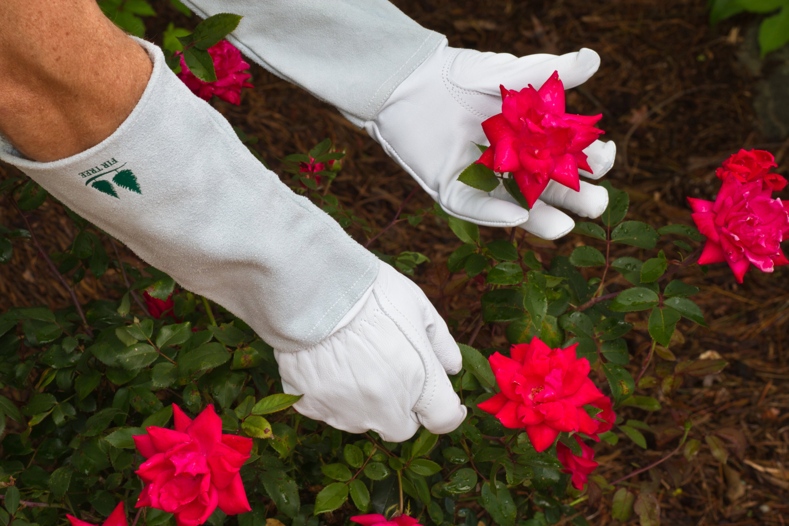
The real-world distance between the white leather glove seen at (455, 128) and the red rose seen at (538, 139) is approximately 5.3 inches.
Of the white leather glove seen at (455, 128) and the red rose seen at (538, 139), the one farther from the camera is the white leather glove.
Compared with the spot at pixel (163, 90), the spot at pixel (602, 153) is farther from the lens by 4.8 inches.
The picture puts the green leaf seen at (536, 297) at a depth of 20.9 inches.
In the real scene, the green leaf seen at (536, 297) and the spot at pixel (602, 153) are separated by 4.8 inches, point to point.
Looking through the camera, the spot at pixel (386, 57) is about 23.7 inches away.
